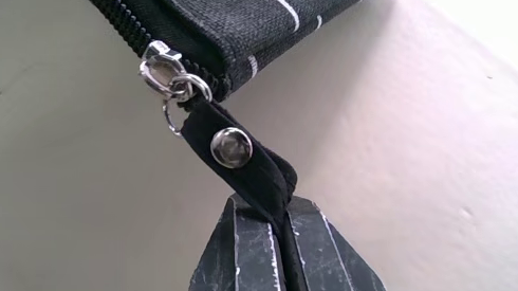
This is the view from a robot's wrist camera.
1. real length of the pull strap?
Roughly 2.6 centimeters at its longest.
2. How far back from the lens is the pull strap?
About 7.8 centimeters from the camera.
